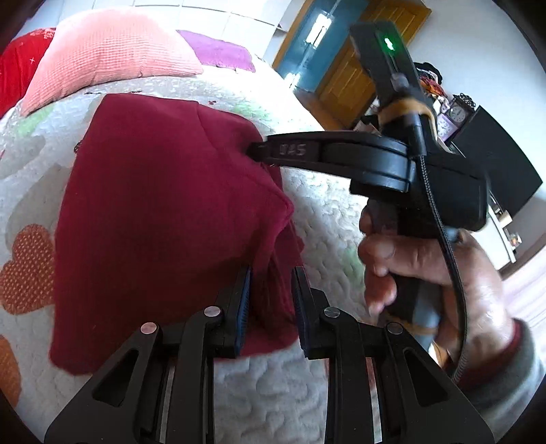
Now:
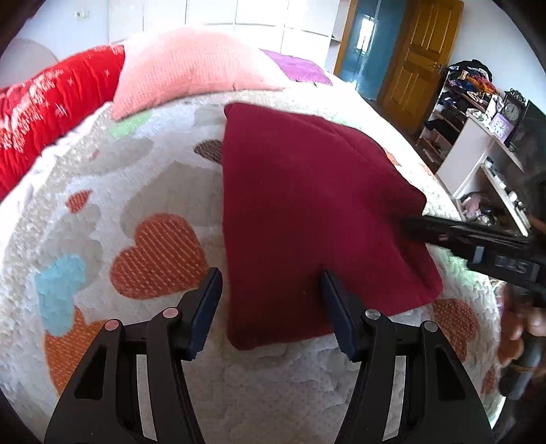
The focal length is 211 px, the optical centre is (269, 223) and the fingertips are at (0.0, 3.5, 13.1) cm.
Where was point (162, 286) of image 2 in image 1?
[27, 301]
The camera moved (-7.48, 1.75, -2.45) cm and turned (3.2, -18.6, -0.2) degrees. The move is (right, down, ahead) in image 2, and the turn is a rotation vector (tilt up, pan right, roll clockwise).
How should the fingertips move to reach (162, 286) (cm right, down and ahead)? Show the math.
Same point in image 1: (27, 301)
Lens distortion: too large to triangulate
Depth by eye: about 14.5 cm
Right of the camera: about -8.4 cm
Down from the camera: about 4.9 cm
From the fingertips = (right, down, depth) - fingertips = (-8.4, 4.9, 14.5) - (0.0, 3.5, 13.1) = (-8.4, 1.4, 1.4) cm
Between the fingers? no
